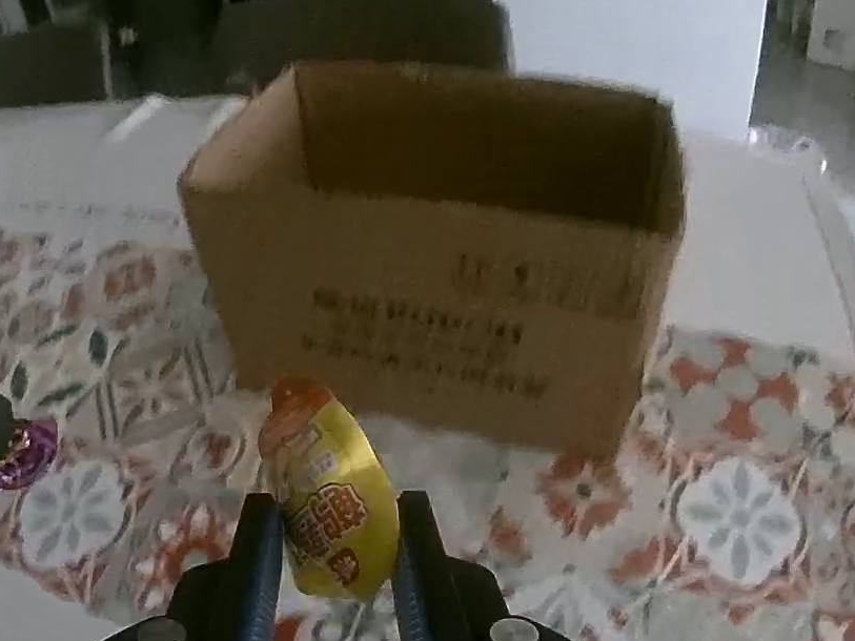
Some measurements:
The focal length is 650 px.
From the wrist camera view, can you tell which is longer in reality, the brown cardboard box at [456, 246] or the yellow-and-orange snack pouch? brown cardboard box
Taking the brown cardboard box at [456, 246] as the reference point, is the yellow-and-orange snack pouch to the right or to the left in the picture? left
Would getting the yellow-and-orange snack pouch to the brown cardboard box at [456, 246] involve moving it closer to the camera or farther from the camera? farther
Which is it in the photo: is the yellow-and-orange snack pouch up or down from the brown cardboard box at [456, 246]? down
